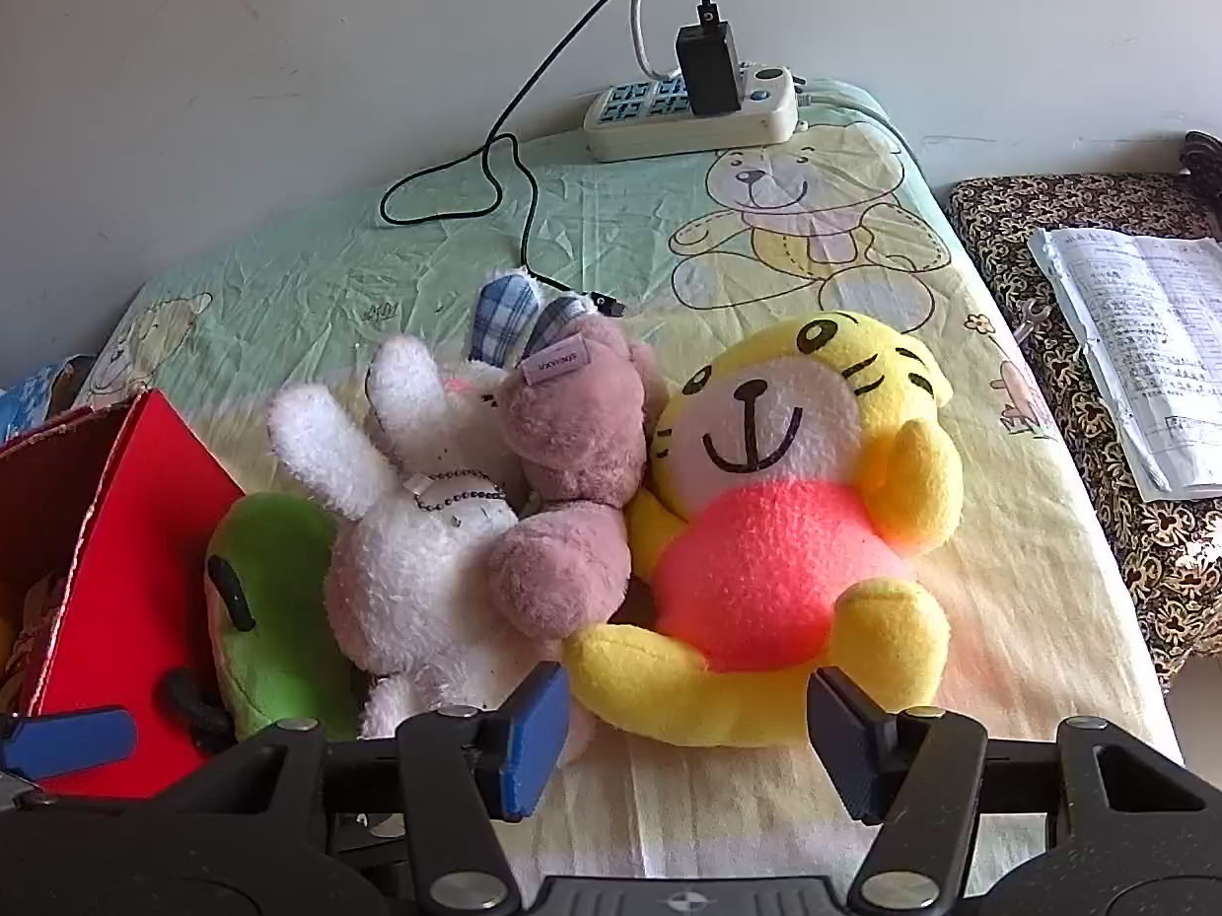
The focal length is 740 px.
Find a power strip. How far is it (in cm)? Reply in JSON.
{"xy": [647, 117], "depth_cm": 52.5}
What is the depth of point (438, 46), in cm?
52.2
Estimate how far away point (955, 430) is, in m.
0.339
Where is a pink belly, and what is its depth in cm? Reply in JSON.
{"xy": [751, 580], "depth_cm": 23.6}
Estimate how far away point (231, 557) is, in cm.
26.1
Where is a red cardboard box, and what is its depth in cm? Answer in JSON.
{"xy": [115, 495], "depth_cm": 23.5}
